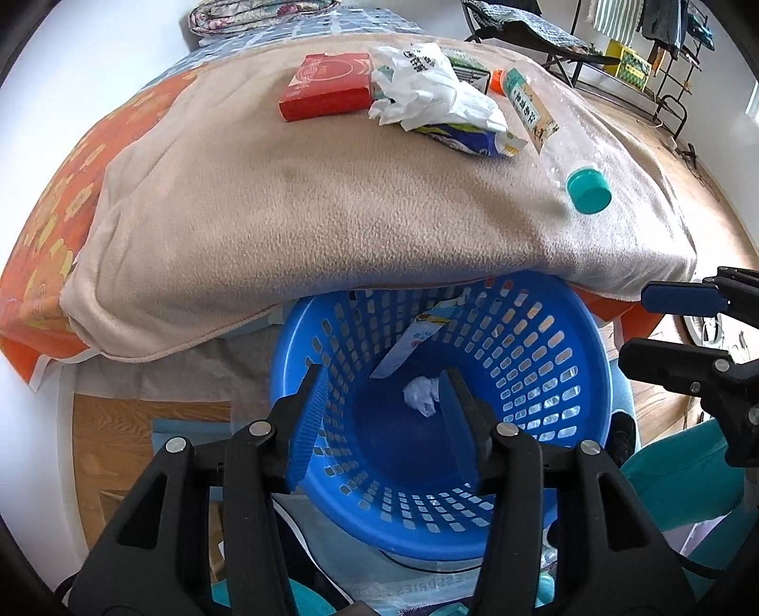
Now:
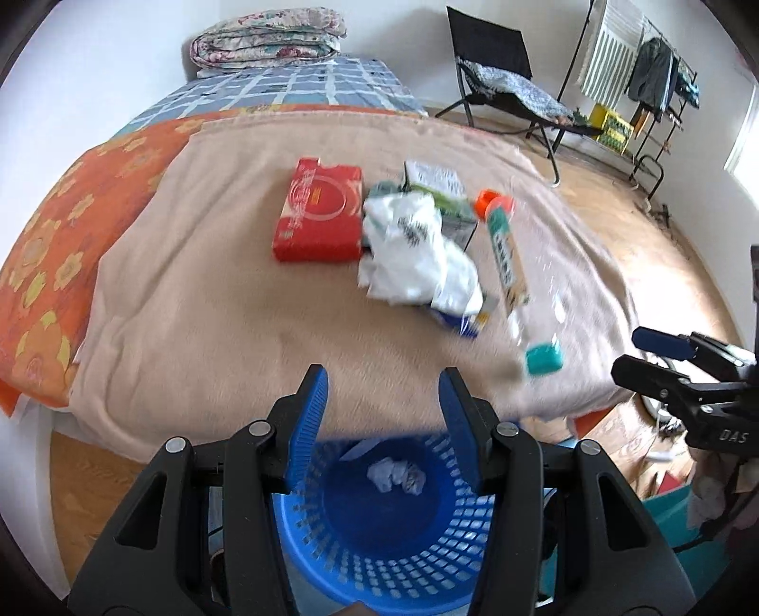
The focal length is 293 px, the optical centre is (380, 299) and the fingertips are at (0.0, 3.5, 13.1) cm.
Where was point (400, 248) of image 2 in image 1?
[409, 76]
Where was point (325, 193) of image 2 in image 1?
[332, 66]
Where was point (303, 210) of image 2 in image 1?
[311, 78]
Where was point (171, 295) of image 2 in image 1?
[172, 164]
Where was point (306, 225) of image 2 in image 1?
[314, 84]
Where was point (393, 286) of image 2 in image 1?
[406, 109]
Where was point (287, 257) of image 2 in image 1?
[295, 117]
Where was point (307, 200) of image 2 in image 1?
[314, 73]
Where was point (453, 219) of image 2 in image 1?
[465, 68]
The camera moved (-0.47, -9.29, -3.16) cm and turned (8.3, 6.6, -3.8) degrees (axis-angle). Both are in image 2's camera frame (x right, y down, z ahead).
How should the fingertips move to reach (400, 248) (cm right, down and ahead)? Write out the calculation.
Match in image 1: (409, 76)
Lens distortion: too large to triangulate
Estimated depth ≈ 21.2 cm
Right of the camera = (x − centre x) × depth / focal length = (400 − 380) × 21.2 / 293 = 1.4 cm
Down from the camera = (y − centre y) × depth / focal length = (248 − 299) × 21.2 / 293 = -3.7 cm
Offset = (right, down, depth) − fingertips = (1.4, -3.7, 21.2) − (0.0, 3.5, 13.1) = (1.4, -7.2, 8.1) cm
Would the fingertips close on that exact spot? no
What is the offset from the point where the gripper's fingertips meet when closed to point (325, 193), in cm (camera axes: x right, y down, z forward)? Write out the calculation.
Match in image 1: (332, 66)
Lens distortion: too large to triangulate
Estimated depth ≈ 27.2 cm
Right of the camera ≈ -5.4 cm
Down from the camera ≈ -10.5 cm
Offset = (right, down, depth) − fingertips = (-5.4, -10.5, 27.2) − (0.0, 3.5, 13.1) = (-5.4, -14.0, 14.1) cm
Would the fingertips close on that exact spot? no
